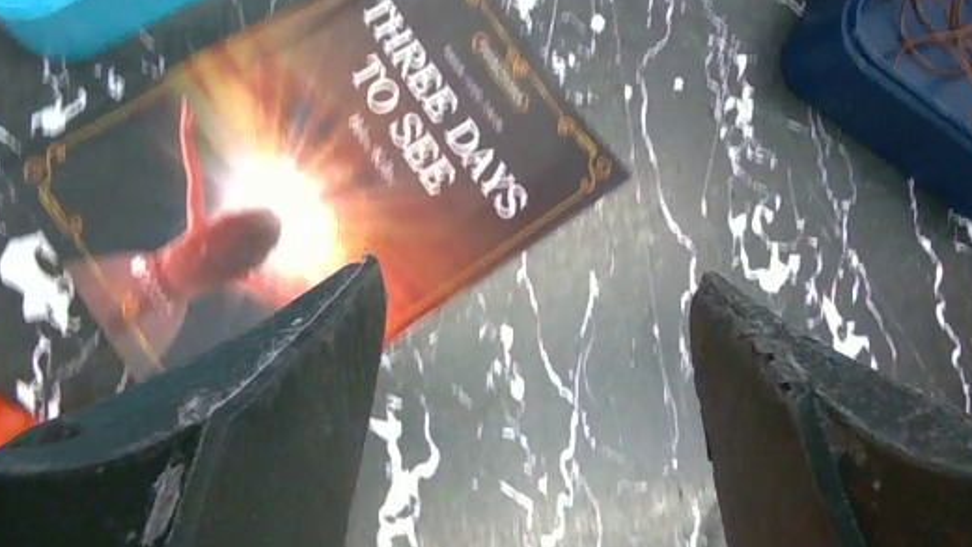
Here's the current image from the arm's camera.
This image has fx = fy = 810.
Centering the tool tip on the dark blue tray located at (905, 109) calls for a sideways translation of 16.9 cm right.
The remaining forward travel before the fingers are even with the book located at (368, 131) is 15.3 cm.
In this image, the book located at (368, 131) sits on the gripper's left.
Along where the gripper points, the separation between its tips and the dark blue tray located at (905, 109) is 18.0 cm.
